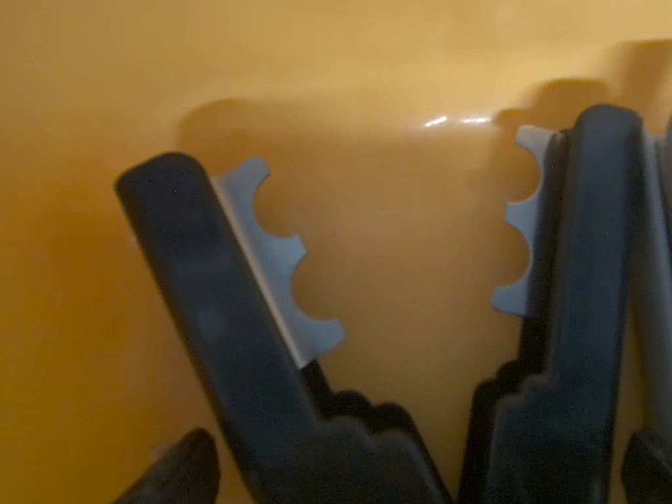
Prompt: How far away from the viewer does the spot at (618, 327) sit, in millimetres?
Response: 77

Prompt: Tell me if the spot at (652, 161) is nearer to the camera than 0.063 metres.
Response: No

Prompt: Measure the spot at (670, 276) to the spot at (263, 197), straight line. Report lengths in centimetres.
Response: 9.2

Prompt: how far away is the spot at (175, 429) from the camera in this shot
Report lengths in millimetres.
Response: 115

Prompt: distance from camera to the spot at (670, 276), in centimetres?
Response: 7.9

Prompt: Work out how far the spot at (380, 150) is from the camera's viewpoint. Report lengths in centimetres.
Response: 10.9

